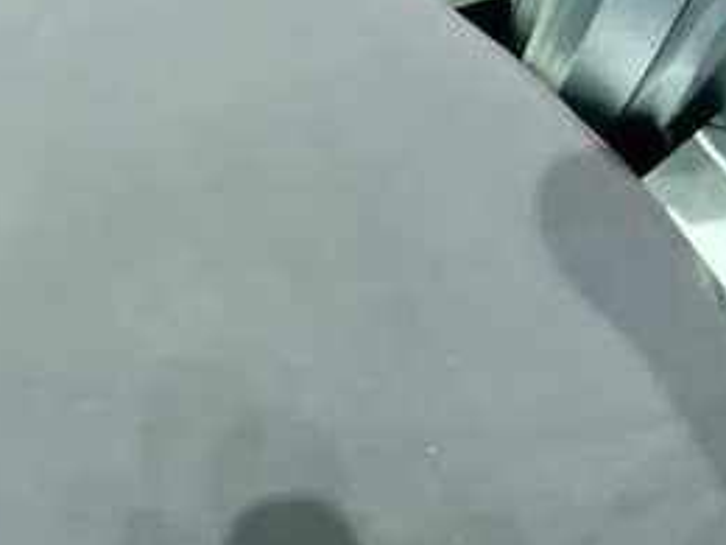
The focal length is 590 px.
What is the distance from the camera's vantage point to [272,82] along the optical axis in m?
0.446

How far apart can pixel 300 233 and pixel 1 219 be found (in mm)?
203

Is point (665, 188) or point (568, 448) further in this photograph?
point (665, 188)

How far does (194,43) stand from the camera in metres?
0.458

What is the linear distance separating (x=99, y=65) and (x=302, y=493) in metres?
0.366

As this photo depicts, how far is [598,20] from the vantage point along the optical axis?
71.0 centimetres

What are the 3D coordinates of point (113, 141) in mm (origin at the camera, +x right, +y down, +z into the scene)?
(-173, -99, 392)

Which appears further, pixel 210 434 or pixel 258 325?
pixel 258 325

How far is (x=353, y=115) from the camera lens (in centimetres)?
44.1

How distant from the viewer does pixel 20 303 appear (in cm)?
31.8

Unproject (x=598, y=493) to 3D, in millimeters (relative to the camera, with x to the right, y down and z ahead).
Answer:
(156, 128, 334)

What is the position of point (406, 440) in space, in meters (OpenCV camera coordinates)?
(0.027, 0.093, 0.326)

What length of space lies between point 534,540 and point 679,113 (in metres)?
0.773

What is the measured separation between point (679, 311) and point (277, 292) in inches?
12.25

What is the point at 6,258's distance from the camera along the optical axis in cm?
33.1

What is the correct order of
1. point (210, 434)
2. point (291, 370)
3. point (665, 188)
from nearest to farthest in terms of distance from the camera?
point (210, 434) → point (291, 370) → point (665, 188)

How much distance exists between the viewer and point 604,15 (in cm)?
69.9

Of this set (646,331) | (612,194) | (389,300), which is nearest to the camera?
(389,300)

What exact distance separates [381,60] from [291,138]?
0.126 meters

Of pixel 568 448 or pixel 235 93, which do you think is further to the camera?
pixel 235 93

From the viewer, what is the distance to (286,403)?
1.056 feet

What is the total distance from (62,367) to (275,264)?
5.64 inches

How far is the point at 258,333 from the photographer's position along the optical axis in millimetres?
339
